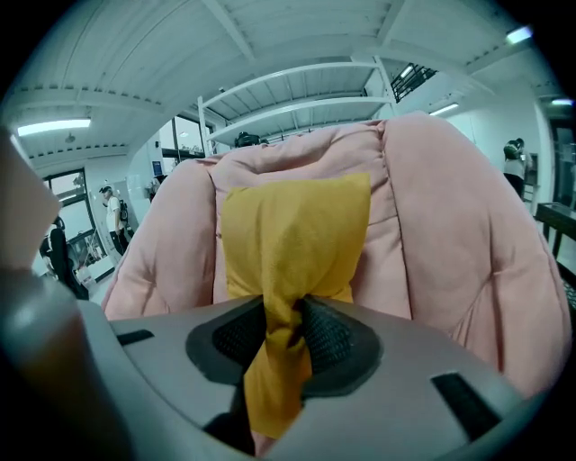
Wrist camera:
pixel (x=258, y=176) vs pixel (x=377, y=293) farther: Pixel (x=258, y=176).
nearest pick (pixel (x=371, y=184), pixel (x=326, y=116)): Pixel (x=371, y=184).
pixel (x=336, y=168) to pixel (x=258, y=176) straight line: 0.138 m.
pixel (x=339, y=166) camera depth: 0.207 m.
